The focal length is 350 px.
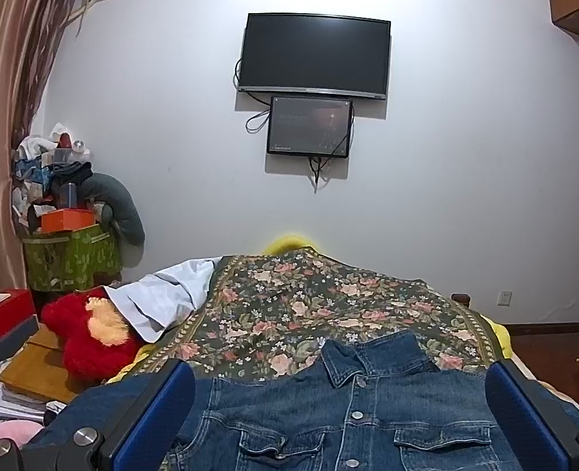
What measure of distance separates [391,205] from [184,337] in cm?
133.3

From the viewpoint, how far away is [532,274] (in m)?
1.753

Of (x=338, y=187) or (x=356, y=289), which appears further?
(x=338, y=187)

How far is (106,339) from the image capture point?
66.8cm

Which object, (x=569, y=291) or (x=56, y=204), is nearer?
(x=56, y=204)

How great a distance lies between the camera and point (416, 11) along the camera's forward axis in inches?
60.51

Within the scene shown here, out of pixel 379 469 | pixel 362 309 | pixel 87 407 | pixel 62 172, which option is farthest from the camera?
pixel 62 172

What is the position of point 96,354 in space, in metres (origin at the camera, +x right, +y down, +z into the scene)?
(-0.414, 0.235, 0.627)

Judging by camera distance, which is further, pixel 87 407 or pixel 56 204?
pixel 56 204

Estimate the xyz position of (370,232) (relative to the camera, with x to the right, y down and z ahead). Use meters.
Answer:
(0.421, -0.020, 1.799)

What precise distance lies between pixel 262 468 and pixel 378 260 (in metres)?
1.528

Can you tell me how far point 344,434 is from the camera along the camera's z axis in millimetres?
416

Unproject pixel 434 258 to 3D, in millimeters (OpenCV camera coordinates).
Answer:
(783, 122, 1796)

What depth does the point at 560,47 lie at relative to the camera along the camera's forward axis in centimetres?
145.8

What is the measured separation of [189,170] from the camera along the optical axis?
1810 millimetres

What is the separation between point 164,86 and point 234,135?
513 mm

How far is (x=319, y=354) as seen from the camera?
619 mm

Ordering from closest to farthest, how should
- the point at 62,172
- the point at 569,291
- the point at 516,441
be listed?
the point at 516,441 < the point at 62,172 < the point at 569,291

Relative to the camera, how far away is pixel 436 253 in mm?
1789

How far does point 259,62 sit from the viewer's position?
5.314 ft

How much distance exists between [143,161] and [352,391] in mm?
1716

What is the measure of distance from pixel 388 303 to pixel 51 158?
1.797 meters

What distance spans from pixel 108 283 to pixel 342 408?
64.50 inches
